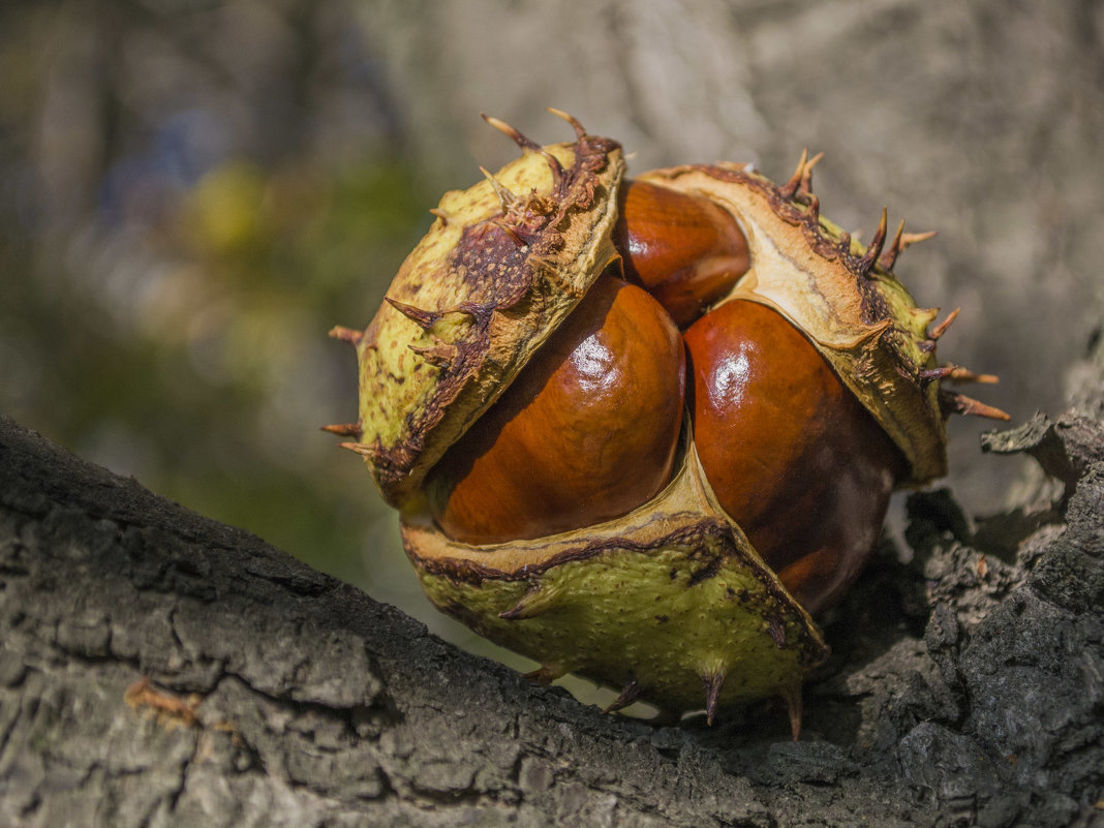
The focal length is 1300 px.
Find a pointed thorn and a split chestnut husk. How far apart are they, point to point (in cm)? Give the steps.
Pointed thorn: at (969, 406), depth ≈ 12.9 cm
Split chestnut husk: at (625, 443), depth ≈ 11.4 cm
Difference across the image ≈ 3.5 cm
Depth difference = 12.9 - 11.4 = 1.5 cm
Straight-line distance = √(difference across the image² + depth difference²) = √(3.5² + 1.5²) = 3.8 cm
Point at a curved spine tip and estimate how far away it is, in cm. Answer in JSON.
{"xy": [875, 244], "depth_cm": 12.2}
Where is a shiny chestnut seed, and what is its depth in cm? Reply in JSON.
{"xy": [789, 450], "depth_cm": 11.6}
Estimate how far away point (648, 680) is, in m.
0.121
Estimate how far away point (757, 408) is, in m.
0.116
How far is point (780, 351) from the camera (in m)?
0.118
